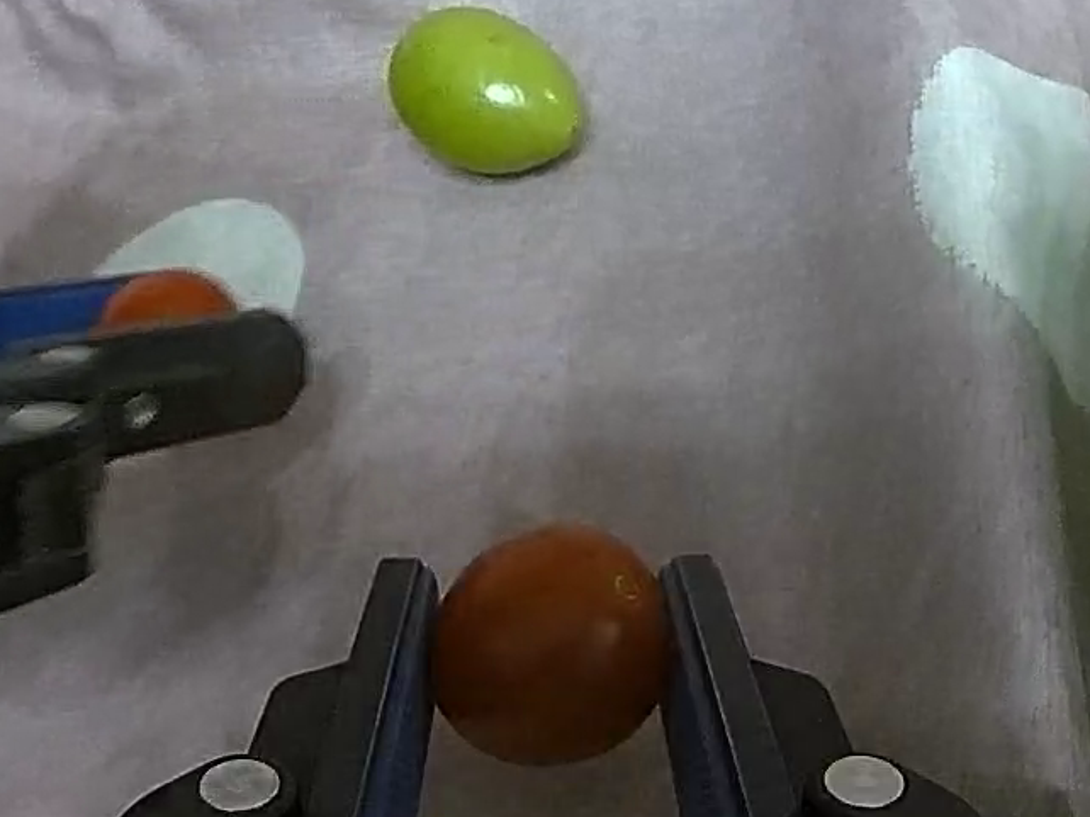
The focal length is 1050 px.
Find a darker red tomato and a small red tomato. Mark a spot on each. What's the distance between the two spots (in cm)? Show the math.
Darker red tomato: at (148, 298), depth ≈ 16.3 cm
Small red tomato: at (554, 642), depth ≈ 10.3 cm
Gap in the image plane ≈ 7.5 cm
Depth gap = 16.3 − 10.3 = 6.0 cm
Distance = √(gap in the image plane² + depth gap²) = √(7.5² + 6.0²) = 9.6 cm
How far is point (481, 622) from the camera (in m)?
0.107
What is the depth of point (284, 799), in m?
0.077
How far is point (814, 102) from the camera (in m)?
0.182
